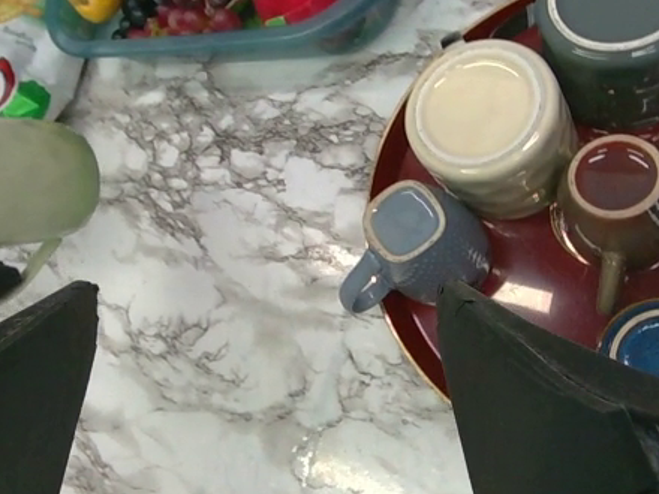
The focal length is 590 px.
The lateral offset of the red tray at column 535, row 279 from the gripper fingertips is 16.1 cm to the right.
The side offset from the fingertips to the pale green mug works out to 16.4 cm to the left.
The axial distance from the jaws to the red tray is 12.4 cm.
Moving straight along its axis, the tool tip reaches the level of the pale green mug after 16.4 cm.
